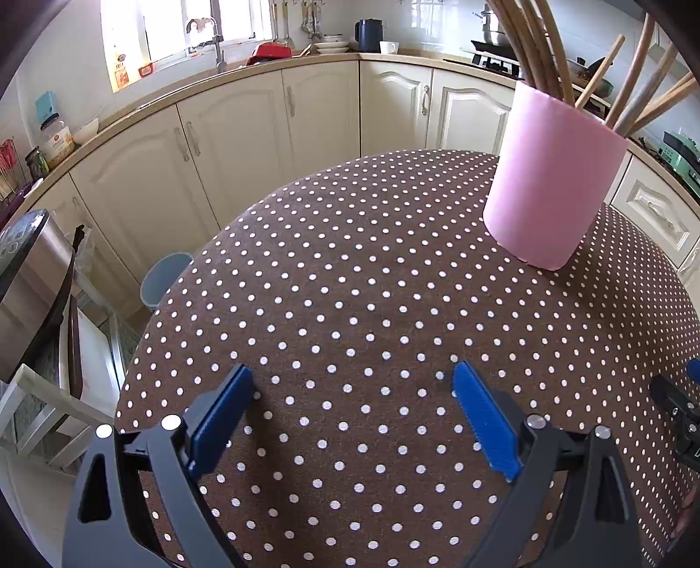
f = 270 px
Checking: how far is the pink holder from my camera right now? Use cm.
11.0 centimetres, roughly.
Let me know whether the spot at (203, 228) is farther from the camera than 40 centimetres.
yes
